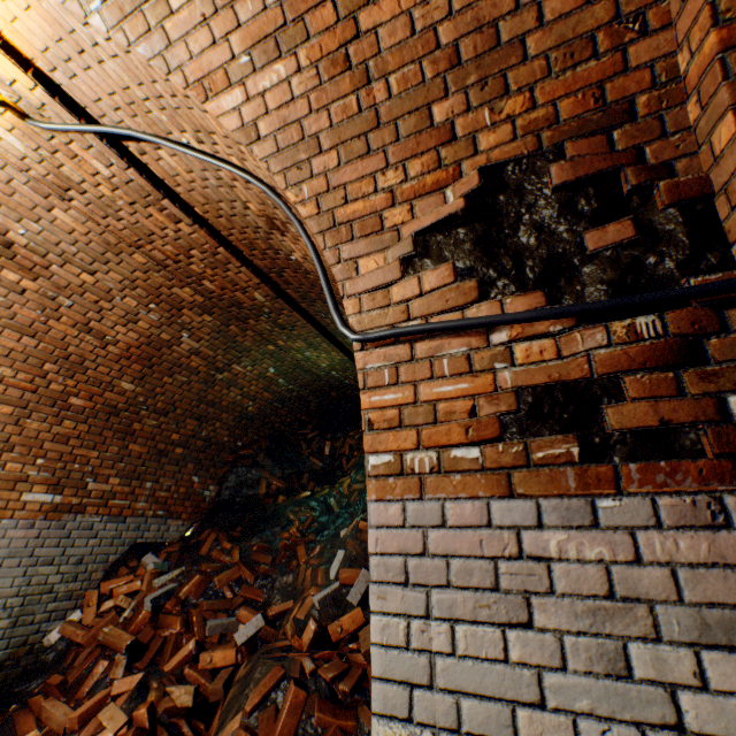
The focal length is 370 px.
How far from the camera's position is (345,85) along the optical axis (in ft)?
5.63

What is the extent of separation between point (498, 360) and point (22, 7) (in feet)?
10.3

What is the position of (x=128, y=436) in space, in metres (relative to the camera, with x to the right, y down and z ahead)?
(-3.26, 0.93, 5.01)

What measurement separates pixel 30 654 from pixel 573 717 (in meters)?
5.43

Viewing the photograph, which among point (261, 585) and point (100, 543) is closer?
point (261, 585)

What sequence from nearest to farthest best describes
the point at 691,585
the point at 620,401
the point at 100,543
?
the point at 691,585
the point at 620,401
the point at 100,543

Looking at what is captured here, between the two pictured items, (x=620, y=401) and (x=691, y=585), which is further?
(x=620, y=401)

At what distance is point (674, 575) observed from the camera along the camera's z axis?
3.32 ft

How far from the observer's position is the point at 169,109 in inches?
90.4

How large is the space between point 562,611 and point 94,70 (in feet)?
11.8

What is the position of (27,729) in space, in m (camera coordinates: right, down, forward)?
(-2.69, 2.85, 2.90)

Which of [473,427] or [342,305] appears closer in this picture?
[473,427]

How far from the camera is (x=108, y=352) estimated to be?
4.49 m

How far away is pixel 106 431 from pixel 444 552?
5.06 metres

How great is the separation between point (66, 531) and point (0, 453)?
1.16 meters

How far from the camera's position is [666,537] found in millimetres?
1045

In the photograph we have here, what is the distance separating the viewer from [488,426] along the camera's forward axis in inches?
51.8

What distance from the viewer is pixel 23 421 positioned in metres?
4.03

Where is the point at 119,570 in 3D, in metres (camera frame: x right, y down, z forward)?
(-3.08, 2.51, 4.55)

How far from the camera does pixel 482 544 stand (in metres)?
1.23

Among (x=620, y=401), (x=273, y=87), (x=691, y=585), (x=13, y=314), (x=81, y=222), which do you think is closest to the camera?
(x=691, y=585)

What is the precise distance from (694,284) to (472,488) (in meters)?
0.97

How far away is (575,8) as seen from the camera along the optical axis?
138 cm
